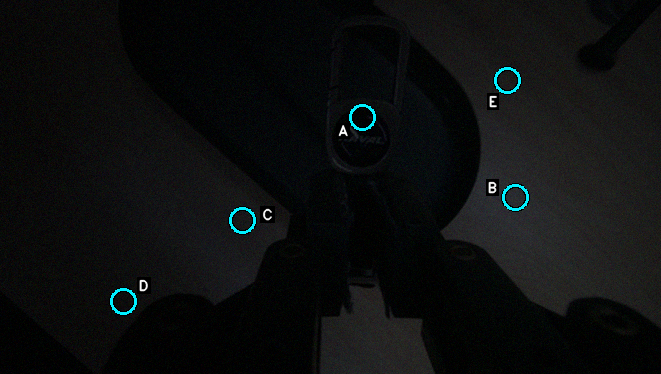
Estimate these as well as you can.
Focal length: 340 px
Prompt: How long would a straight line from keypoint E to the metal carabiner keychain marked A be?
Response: Approximately 0.247 meters

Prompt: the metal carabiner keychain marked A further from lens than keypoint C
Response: No

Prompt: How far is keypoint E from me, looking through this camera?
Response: Approximately 0.283 meters

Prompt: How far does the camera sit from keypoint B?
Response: Approximately 0.280 meters

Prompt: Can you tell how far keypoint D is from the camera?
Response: Approximately 0.260 meters

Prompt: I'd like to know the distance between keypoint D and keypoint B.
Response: Approximately 0.324 meters

